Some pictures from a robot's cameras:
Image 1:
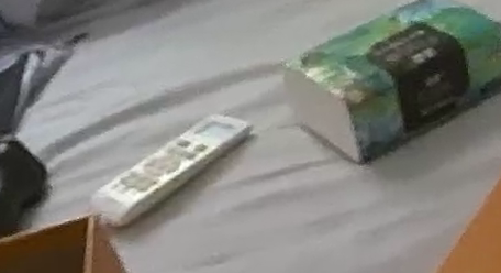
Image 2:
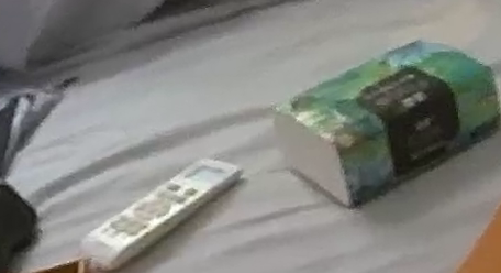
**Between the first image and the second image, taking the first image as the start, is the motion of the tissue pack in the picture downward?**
Yes

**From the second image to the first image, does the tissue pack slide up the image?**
Yes

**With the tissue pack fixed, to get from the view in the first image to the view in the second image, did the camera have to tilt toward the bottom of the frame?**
No

